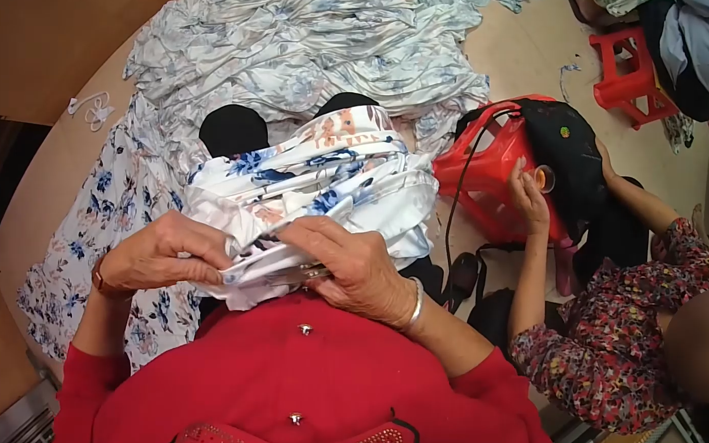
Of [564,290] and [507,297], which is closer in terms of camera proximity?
[507,297]

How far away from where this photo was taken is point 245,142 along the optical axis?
41.1 cm

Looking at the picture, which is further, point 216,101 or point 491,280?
point 491,280

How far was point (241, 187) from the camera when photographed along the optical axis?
359 mm

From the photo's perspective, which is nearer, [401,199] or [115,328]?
[115,328]

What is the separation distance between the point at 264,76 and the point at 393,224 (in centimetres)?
49.6

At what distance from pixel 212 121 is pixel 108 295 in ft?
0.99

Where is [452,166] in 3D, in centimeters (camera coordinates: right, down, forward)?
(24.2, -13.9, 74.3)

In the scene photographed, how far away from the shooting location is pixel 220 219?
13.56 inches

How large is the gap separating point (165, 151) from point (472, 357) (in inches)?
31.70

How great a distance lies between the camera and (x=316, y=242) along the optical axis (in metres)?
0.25

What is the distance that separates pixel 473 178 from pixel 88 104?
120.6cm

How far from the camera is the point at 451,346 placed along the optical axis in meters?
0.30

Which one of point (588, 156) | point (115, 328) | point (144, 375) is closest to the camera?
point (144, 375)

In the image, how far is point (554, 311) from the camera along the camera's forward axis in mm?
578

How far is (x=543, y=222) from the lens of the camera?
47.6 cm

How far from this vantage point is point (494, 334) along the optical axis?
534mm

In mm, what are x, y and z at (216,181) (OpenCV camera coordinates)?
(-172, -52, 365)

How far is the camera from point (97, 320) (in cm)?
20.0

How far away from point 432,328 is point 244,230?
222 mm

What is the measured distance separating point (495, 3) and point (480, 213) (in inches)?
28.97

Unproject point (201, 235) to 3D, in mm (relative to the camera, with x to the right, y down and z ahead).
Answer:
(-119, 9, 225)

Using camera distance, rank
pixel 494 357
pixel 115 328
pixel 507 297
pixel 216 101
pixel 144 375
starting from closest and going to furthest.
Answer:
pixel 144 375 → pixel 115 328 → pixel 494 357 → pixel 507 297 → pixel 216 101
